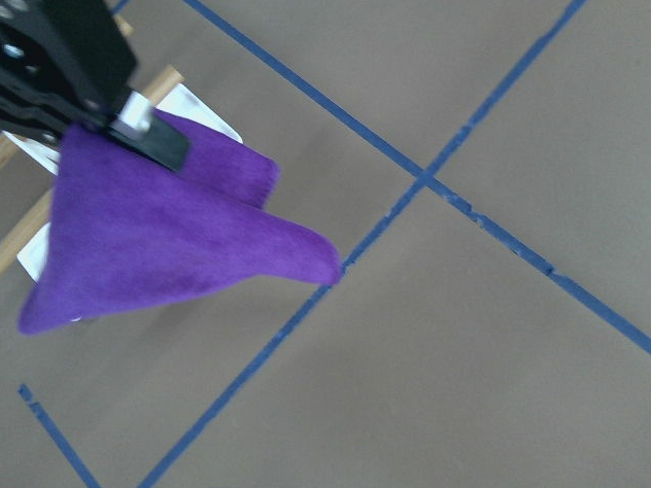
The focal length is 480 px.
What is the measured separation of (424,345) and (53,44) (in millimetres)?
322

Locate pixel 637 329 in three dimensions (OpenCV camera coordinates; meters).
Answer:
(0.233, 0.064, 0.354)

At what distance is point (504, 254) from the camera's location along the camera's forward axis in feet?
1.268

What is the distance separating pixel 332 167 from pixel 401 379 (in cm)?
19.5

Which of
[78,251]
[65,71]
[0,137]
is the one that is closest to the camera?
[65,71]

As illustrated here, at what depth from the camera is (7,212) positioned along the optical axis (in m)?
0.509

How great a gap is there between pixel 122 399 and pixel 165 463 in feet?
0.231

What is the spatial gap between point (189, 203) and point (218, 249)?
24 millimetres

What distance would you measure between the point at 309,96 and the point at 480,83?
0.157 meters

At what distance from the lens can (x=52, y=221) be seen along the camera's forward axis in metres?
0.193

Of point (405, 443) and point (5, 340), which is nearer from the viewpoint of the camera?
point (405, 443)

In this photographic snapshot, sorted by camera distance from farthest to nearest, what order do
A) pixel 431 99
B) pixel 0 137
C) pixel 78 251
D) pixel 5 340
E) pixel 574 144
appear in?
1. pixel 5 340
2. pixel 431 99
3. pixel 574 144
4. pixel 0 137
5. pixel 78 251

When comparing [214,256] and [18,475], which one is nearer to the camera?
[214,256]

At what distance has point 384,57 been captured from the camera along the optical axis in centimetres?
44.9

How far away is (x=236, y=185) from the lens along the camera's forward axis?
0.231m

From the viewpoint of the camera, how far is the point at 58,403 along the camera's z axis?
448mm

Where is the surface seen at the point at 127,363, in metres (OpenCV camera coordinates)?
(-0.183, 0.111, 0.441)

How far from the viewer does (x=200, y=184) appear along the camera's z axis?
0.713 ft

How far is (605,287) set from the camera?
365 mm

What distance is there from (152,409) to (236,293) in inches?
4.95

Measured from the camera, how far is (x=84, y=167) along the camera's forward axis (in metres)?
0.191

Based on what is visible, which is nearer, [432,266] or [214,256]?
[214,256]

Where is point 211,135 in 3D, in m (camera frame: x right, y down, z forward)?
(-0.055, -0.052, 0.230)
